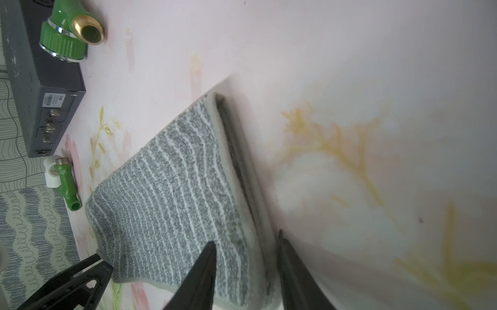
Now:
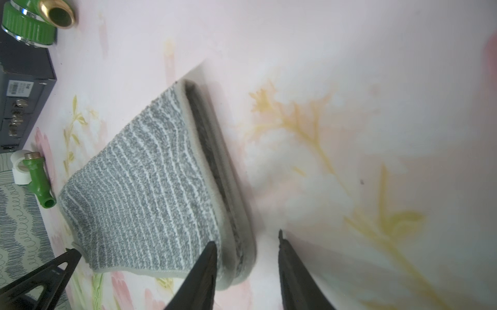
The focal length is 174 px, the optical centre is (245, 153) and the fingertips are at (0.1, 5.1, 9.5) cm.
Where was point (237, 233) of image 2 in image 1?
[265, 260]
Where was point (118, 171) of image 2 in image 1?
[143, 183]
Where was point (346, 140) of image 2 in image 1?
[401, 171]
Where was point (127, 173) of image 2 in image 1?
[151, 186]
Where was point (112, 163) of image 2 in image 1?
[137, 176]
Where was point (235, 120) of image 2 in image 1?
[264, 140]
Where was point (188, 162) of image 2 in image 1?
[216, 177]
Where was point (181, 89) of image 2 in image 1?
[212, 102]
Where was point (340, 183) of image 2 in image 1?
[391, 218]
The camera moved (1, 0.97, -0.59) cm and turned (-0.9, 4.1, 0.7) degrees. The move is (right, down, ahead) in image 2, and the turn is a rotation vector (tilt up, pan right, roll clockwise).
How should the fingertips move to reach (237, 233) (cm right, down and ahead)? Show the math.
Same point in image 1: (265, 260)
Lens distortion: small
With the camera's turn undone = (265, 260) rotated by (0.9, -4.1, -0.7) degrees = (254, 255)
Disparity in y = 255 - 233 = 22 px
Pixels from centre = 255 - 153 = 102 px
Depth = (focal length * move down - pixels from centre * move ahead) / disparity = (174 * 0.97 - 102 * (-0.59)) / 22 = (168.78 - (-60.18)) / 22 = 228.96 / 22 = 10.4 cm
Right of the camera: about -0.5 cm
Down from the camera: about 4.4 cm
From the fingertips = (right, down, depth) - fingertips = (-0.5, 4.4, 10.4) - (0.1, 5.1, 9.5) = (-0.6, -0.7, 0.9) cm
Between the fingers? maybe
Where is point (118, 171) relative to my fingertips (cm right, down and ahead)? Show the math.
Same point in image 1: (143, 183)
Lens distortion: small
With the camera's turn undone = (143, 183) rotated by (0.9, -4.1, -0.7) degrees = (126, 183)
Disparity in y = 183 - 171 = 12 px
Pixels from centre = 183 - 153 = 30 px
Depth = (focal length * move down - pixels from centre * move ahead) / disparity = (174 * 0.97 - 30 * (-0.59)) / 12 = (168.78 - (-17.7)) / 12 = 186.48 / 12 = 15.5 cm
Right of the camera = (x - centre x) * depth / focal length = (118 - 245) * 15.5 / 174 = -11.3 cm
Down from the camera = (y - centre y) * depth / focal length = (171 - 153) * 15.5 / 174 = 1.6 cm
From the fingertips = (right, down, depth) - fingertips = (-11.3, 1.6, 15.5) - (0.1, 5.1, 9.5) = (-11.4, -3.5, 6.0) cm
Between the fingers? no
